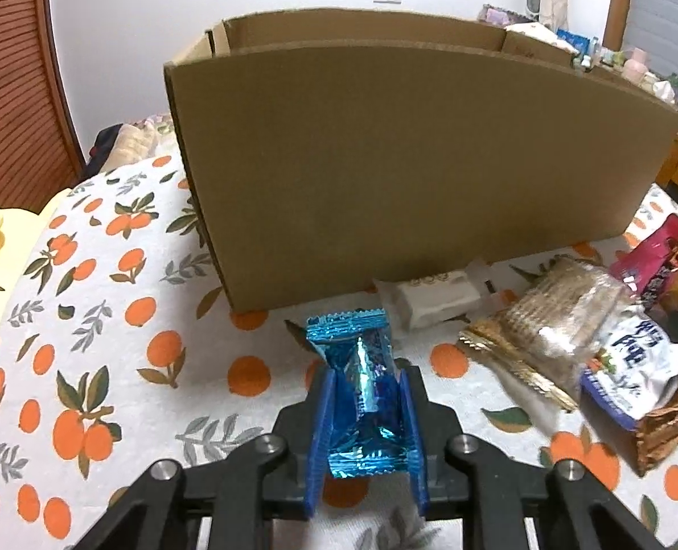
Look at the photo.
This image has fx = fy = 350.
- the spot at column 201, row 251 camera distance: 8.1 in
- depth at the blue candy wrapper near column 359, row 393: 4.3 in
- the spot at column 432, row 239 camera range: 6.5 in
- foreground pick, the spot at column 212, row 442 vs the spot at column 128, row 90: The spot at column 212, row 442
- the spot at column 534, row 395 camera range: 5.4 in
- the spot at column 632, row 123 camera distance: 5.2 in
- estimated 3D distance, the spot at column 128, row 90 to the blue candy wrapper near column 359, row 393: 84.3 in
